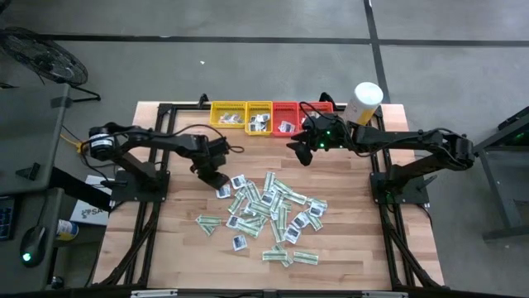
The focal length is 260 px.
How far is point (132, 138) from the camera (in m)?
0.694
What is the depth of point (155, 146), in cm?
75.2
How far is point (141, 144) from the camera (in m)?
0.713
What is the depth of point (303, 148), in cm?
81.6
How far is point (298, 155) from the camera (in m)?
0.816
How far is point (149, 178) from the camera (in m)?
0.893
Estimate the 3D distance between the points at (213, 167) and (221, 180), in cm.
7.3
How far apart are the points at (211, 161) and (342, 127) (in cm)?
47.2
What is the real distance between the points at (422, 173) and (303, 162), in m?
0.366
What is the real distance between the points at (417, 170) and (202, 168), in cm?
69.8
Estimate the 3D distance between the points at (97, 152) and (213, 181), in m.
0.371
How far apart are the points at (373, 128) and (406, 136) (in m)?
0.089
